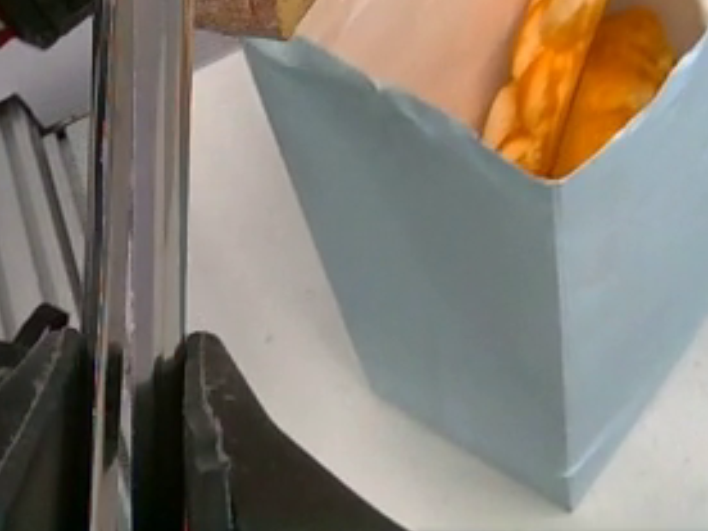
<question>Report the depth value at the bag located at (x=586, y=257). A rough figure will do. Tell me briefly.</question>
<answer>Roughly 285 millimetres from the viewpoint.</answer>
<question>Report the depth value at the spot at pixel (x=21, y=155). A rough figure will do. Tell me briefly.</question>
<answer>Roughly 669 millimetres from the viewpoint.</answer>
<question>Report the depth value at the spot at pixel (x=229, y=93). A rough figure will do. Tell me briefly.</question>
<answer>Roughly 651 millimetres from the viewpoint.</answer>
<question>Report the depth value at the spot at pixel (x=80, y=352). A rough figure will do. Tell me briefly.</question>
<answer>Roughly 134 millimetres from the viewpoint.</answer>
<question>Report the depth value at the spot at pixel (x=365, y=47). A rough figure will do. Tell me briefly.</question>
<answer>Roughly 390 millimetres from the viewpoint.</answer>
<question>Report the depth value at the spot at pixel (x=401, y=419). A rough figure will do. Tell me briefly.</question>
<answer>Roughly 511 millimetres from the viewpoint.</answer>
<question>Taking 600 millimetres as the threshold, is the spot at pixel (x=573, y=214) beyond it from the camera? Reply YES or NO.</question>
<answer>NO.</answer>
